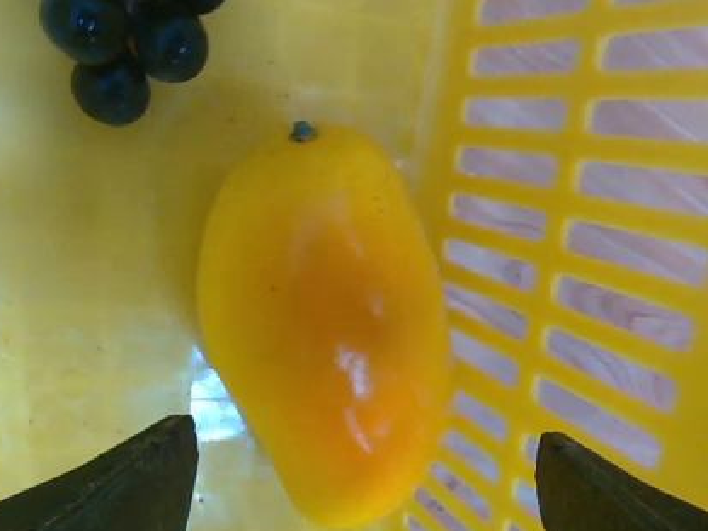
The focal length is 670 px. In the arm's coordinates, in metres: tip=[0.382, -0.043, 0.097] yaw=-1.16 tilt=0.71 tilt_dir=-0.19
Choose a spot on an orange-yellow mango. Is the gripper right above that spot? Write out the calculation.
Orange-yellow mango: at (314, 327)
Spot straight below the gripper: (316, 398)
Error right in the image ≈ 0.000 m
Error up in the image ≈ 0.018 m
Image right, in the arm's axes = (cos(yaw), sin(yaw)) = (cos(-1.16), sin(-1.16)) = (0.399, -0.917)
Image up, in the arm's axes = (-sin(yaw), cos(yaw)) = (0.917, 0.399)
Move = error right × image right + error up × image up = 0.000 × (0.399, -0.917) + 0.018 × (0.917, 0.399) = (0.017, 0.007) m
New position = tip + move = (0.382, -0.043) + (0.017, 0.007) = (0.399, -0.036) m
Length of the move = √(0.017² + 0.007²) = 0.018 m
Lined up (within 0.02 m)? 0.018 < 0.02, so yes
